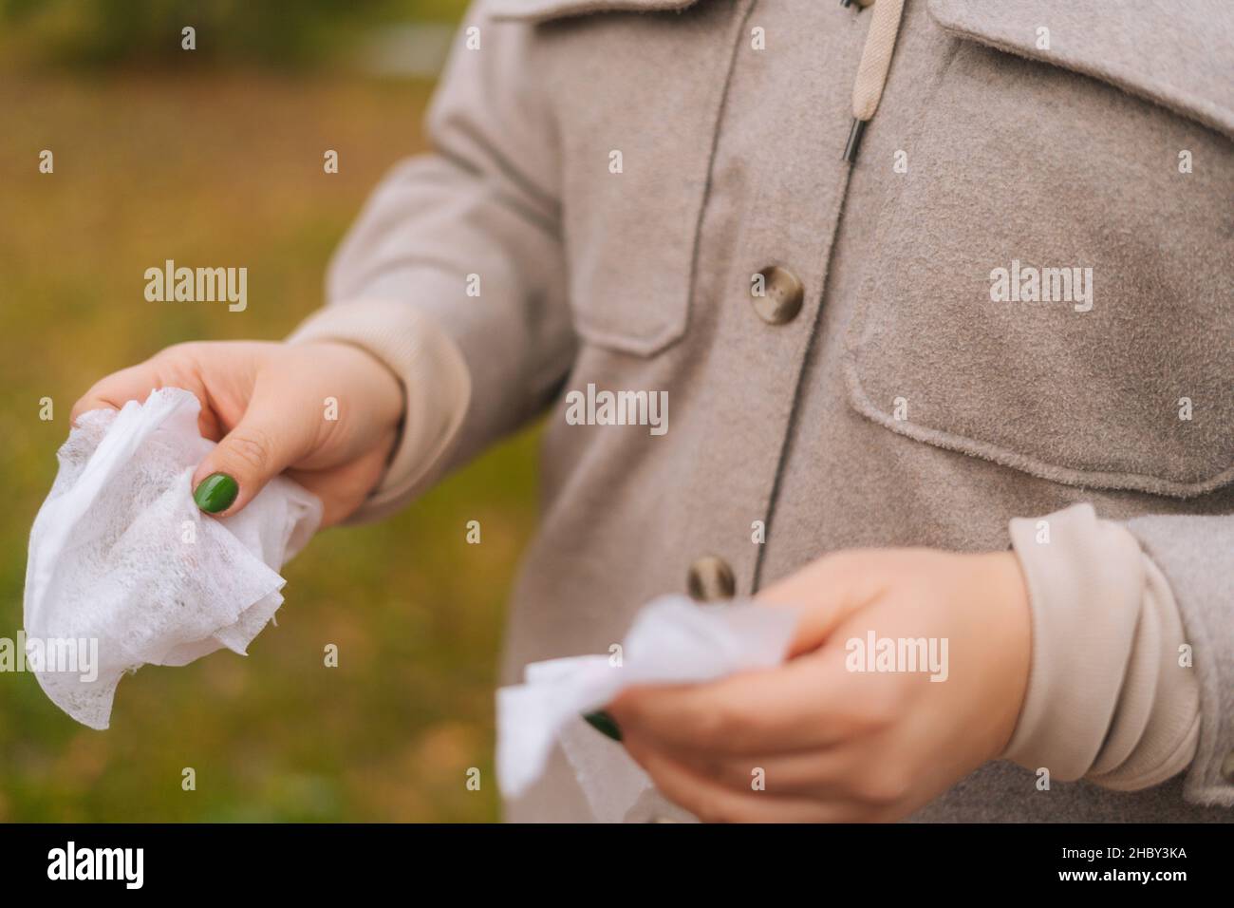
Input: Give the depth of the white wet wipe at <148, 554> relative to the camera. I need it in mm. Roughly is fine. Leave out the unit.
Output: 561
